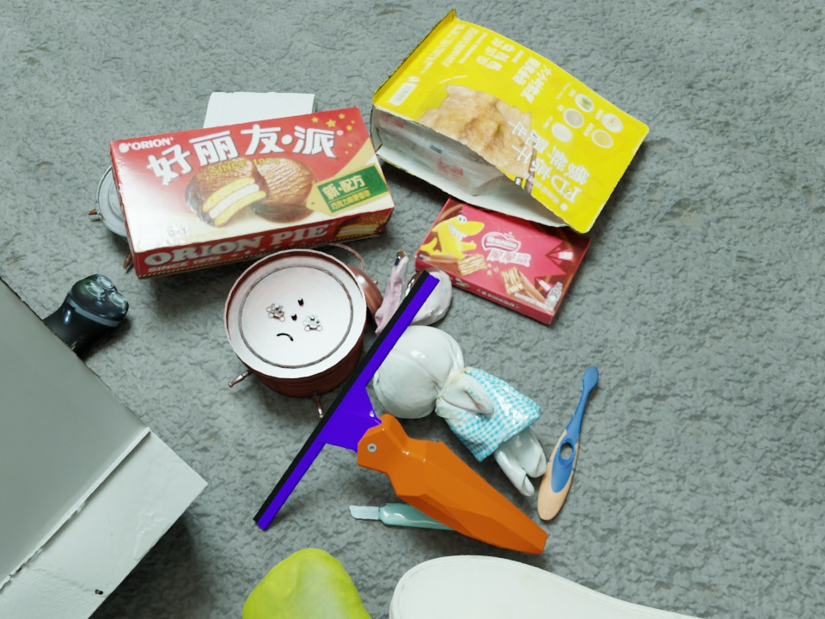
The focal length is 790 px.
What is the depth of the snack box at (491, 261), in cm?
71.3
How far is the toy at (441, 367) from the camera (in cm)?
63.7
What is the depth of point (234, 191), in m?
0.687
